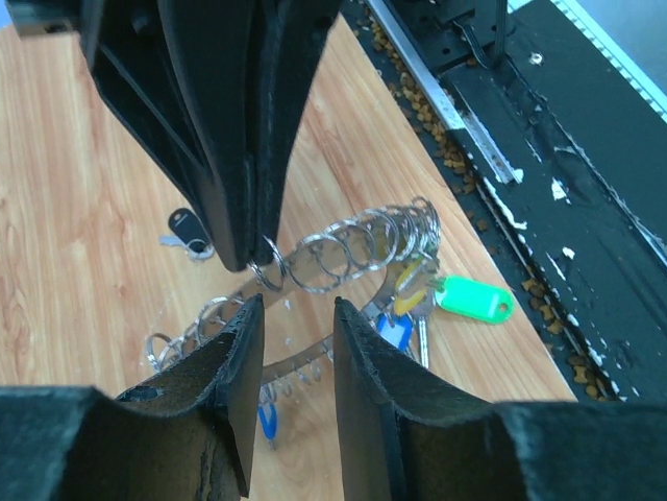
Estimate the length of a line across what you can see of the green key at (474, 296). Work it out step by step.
Physical size ≈ 2.2 cm
Edges: (469, 316), (478, 282)
Size in pixels = √((478 - 469)² + (316 - 282)²) = 35 px
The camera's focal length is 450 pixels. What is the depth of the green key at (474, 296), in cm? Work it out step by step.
Distance from the camera = focal length · physical size / size in pixels = 450 · 2.2 / 35 = 28.3 cm
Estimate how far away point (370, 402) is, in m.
0.074
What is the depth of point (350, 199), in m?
0.336
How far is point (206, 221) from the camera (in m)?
0.155
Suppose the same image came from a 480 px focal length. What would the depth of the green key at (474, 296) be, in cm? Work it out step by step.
Distance from the camera = focal length · physical size / size in pixels = 480 · 2.2 / 35 = 30.2 cm
